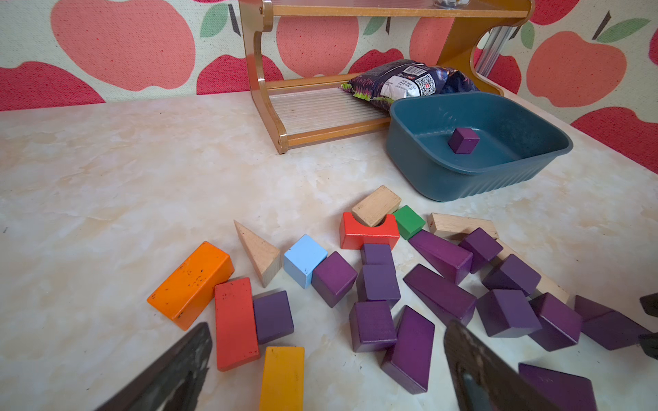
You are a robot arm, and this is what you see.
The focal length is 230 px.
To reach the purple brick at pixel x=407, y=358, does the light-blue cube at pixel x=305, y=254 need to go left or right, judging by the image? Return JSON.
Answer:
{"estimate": "right"}
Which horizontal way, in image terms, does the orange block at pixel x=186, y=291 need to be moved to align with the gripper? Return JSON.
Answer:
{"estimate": "right"}
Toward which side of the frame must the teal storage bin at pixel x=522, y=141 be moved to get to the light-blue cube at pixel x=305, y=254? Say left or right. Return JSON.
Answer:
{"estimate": "left"}
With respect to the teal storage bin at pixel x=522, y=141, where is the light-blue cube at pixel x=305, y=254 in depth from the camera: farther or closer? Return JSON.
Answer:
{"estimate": "closer"}
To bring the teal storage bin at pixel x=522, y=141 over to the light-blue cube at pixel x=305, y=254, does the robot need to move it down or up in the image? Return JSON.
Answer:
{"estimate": "down"}
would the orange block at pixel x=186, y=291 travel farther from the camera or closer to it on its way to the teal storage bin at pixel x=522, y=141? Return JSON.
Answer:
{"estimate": "farther"}
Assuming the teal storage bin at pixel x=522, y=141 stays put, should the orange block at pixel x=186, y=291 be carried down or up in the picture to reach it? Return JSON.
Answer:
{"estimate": "up"}
